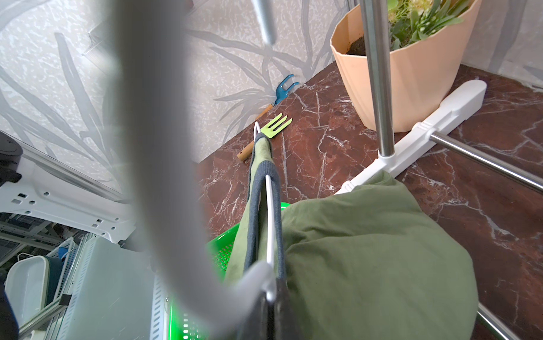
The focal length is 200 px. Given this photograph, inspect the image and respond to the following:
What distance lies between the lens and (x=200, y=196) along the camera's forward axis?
1.988ft

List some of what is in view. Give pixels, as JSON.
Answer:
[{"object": "white wire hanger", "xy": [270, 208]}]

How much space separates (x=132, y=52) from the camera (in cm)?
6.0

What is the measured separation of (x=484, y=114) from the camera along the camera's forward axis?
1.158 ft

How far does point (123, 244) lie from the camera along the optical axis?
0.409 m

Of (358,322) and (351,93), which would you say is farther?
(351,93)

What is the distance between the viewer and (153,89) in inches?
2.66

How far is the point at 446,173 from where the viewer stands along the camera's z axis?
1.087 feet

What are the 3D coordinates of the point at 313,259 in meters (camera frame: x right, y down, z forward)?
(0.050, 0.100, 0.238)

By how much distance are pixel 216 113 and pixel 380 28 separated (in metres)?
0.586

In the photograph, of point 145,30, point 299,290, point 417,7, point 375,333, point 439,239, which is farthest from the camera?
point 417,7

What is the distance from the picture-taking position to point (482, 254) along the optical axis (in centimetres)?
26.2

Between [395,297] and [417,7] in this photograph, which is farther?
[417,7]

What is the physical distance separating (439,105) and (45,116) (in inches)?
36.91

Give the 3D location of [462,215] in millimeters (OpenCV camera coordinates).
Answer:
(277, 61, 293)

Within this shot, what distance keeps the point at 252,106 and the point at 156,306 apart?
609 mm

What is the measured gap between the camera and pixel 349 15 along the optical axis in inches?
15.36

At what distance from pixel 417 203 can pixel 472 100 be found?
0.605 ft
